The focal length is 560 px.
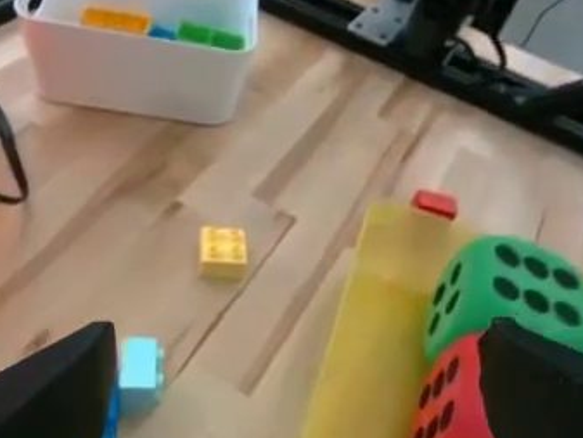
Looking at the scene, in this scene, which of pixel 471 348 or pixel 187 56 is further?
pixel 187 56

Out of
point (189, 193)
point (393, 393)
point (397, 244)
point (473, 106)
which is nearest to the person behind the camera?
point (393, 393)

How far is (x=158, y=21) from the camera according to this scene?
562mm

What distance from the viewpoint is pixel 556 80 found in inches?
27.93

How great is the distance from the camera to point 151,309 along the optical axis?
0.366 metres

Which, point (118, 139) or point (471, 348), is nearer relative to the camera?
point (471, 348)

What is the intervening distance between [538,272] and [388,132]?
0.813 ft

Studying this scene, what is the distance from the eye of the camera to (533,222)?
523mm

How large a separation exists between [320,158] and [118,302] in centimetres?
23.5

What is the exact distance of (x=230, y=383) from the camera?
0.345 metres

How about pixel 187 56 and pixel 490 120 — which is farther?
pixel 490 120

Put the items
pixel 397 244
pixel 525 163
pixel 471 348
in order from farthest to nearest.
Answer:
1. pixel 525 163
2. pixel 397 244
3. pixel 471 348

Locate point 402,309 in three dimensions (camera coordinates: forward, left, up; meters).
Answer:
(0.416, -0.080, -0.066)

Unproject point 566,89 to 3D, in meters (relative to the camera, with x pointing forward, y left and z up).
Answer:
(0.607, -0.282, 0.133)

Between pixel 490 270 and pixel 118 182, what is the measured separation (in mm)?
279

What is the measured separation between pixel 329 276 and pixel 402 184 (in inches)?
5.45

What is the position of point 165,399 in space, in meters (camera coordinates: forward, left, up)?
(0.327, 0.076, -0.108)

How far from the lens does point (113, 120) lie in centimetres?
48.7

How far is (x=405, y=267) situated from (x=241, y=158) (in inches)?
6.66

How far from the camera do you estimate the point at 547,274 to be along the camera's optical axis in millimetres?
359

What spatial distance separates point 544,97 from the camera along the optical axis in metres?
0.616

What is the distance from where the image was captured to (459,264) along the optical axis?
1.239ft

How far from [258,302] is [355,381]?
0.278 feet
